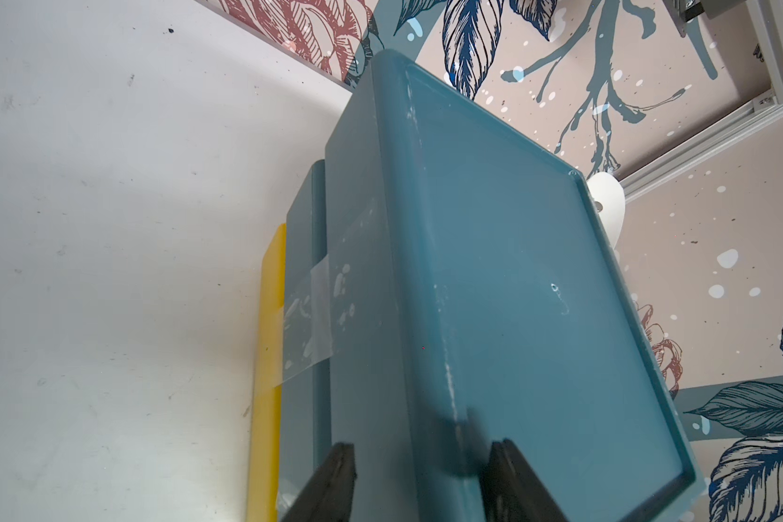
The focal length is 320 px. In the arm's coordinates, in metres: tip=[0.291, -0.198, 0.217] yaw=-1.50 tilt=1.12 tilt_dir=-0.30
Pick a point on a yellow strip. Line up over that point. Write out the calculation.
Yellow strip: pixel (260, 471)
Going straight down, the gripper lands at: (423, 452)
Error right in the picture ≈ -0.006 m
Error up in the picture ≈ -0.006 m
Picture right, in the arm's axes = (cos(yaw), sin(yaw)) = (cos(-1.50), sin(-1.50)) = (0.071, -0.997)
Picture up, in the arm's axes = (-sin(yaw), cos(yaw)) = (0.997, 0.071)
Move = error right × picture right + error up × picture up = -0.006 × (0.071, -0.997) + (-0.006) × (0.997, 0.071) = (-0.006, 0.006) m
New position = tip + move = (0.291, -0.198) + (-0.006, 0.006) = (0.285, -0.192) m
Length of the move = √((-0.006)² + 0.006²) = 0.008 m
Lined up before the move (within 0.02 m)? 0.008 < 0.02, so yes
